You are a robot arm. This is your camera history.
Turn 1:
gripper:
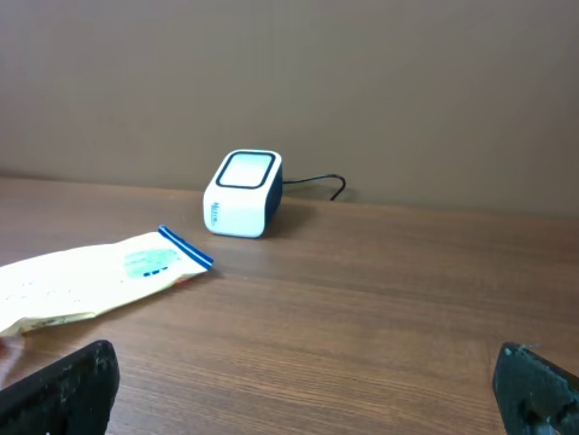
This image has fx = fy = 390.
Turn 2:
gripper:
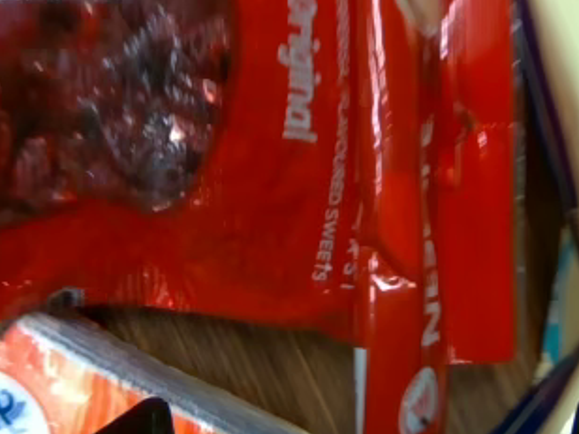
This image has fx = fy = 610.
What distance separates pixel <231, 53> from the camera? 12.0 cm.
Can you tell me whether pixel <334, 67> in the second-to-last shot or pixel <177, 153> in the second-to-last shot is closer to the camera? Pixel <334, 67> in the second-to-last shot.
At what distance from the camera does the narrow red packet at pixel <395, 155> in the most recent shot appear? 11.9 cm.
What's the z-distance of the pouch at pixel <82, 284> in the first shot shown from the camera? 40.1 cm.
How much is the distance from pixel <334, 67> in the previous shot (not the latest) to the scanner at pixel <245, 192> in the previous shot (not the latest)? 22.1 cm.
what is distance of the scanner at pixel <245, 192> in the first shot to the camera 52.0 cm.
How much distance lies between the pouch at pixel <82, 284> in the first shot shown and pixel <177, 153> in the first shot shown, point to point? 33.9 cm.
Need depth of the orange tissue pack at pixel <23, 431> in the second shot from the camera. 13.3 cm.
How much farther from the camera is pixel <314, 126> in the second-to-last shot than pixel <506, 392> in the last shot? 43.9 cm.
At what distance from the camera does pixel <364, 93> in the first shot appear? 55.9 cm.
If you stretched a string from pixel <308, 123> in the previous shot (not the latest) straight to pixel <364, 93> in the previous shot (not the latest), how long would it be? 9.7 cm.
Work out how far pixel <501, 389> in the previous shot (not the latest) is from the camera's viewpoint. 8.9 cm.
